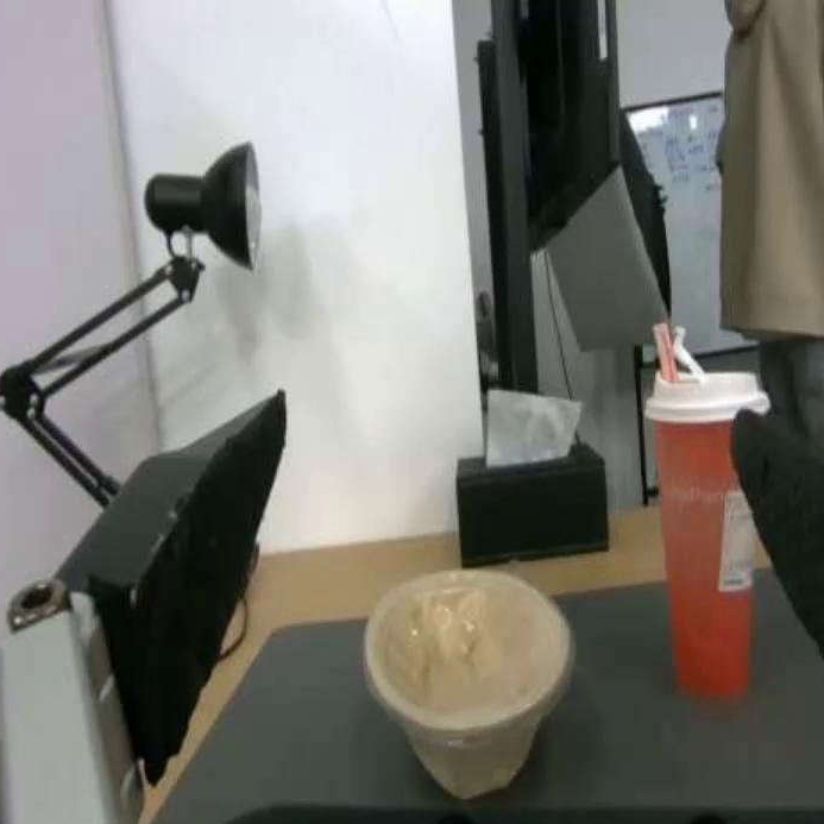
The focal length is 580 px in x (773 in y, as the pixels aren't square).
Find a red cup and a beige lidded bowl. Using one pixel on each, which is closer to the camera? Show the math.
Red cup: at (708, 540), depth ≈ 43.4 cm
Beige lidded bowl: at (470, 666), depth ≈ 49.4 cm
Compare the depths: 43.4 < 49.4
Closer: red cup
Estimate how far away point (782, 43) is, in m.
1.190
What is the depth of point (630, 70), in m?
3.040
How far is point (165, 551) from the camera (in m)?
0.085
